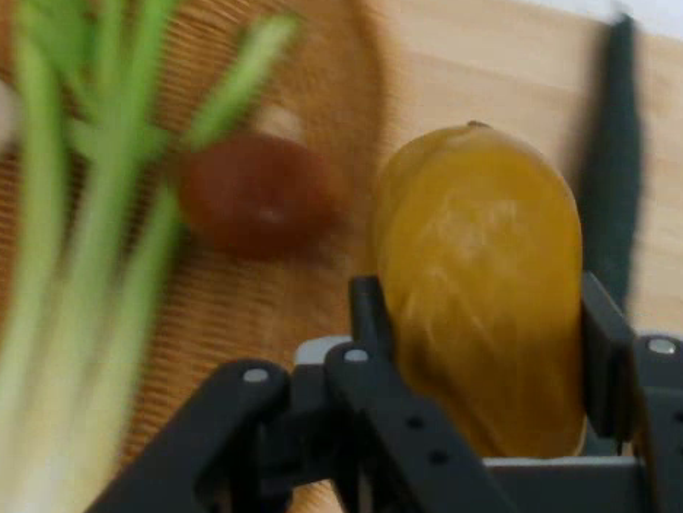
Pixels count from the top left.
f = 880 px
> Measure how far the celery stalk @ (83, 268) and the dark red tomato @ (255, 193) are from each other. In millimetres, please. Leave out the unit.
90
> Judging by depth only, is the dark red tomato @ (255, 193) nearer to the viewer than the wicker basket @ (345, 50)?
yes
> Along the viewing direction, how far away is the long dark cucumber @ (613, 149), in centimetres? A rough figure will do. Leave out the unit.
45
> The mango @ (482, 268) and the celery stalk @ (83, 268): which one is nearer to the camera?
mango
